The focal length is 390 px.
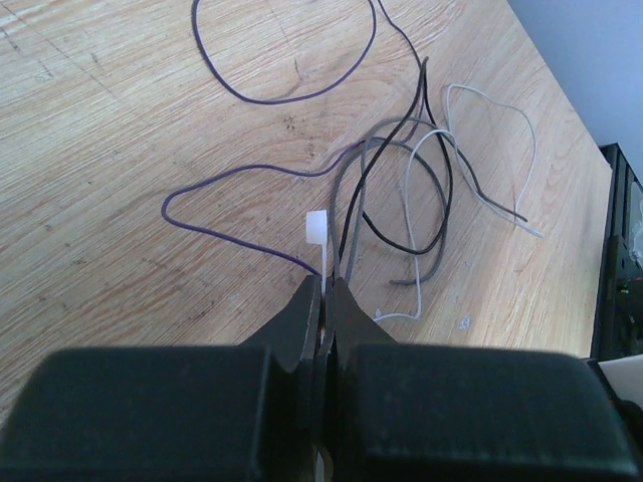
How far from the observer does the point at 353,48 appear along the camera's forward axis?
0.955 feet

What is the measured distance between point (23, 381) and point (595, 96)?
2.456 feet

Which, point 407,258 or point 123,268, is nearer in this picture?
point 123,268

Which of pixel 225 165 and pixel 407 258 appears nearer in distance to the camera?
pixel 225 165

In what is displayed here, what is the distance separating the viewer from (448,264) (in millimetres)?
290

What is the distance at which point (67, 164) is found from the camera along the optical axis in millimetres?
159

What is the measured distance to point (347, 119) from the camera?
266mm

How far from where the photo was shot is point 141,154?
178 mm

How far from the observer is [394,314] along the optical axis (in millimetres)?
243

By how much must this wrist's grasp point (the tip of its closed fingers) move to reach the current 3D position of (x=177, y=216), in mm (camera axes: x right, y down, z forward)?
(-60, -30, 31)

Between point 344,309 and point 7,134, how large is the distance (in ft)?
0.484

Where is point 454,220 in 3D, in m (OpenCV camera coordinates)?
(0.104, -0.017, 0.309)

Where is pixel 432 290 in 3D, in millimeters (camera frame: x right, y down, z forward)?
(76, 34, 271)

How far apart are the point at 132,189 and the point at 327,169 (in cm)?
11.4

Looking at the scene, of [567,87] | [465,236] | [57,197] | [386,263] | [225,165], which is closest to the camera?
[57,197]

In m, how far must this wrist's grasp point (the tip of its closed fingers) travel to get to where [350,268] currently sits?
0.086

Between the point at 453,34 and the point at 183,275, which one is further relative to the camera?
the point at 453,34

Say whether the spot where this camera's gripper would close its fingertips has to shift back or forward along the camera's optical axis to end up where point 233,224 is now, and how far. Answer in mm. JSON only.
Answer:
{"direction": "forward", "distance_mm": 46}

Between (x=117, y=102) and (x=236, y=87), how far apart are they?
66 mm

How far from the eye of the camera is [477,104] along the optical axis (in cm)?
38.4

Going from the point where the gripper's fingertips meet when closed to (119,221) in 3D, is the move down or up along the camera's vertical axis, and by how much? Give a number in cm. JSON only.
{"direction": "up", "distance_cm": 2.7}

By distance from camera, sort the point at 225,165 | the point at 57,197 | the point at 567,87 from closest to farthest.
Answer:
the point at 57,197 → the point at 225,165 → the point at 567,87

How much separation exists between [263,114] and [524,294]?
270 mm

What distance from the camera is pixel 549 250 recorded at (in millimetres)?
393

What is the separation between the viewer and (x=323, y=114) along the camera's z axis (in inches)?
9.97

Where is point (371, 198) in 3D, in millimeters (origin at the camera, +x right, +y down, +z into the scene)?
(32, -29, 259)

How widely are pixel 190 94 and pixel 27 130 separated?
7.5cm
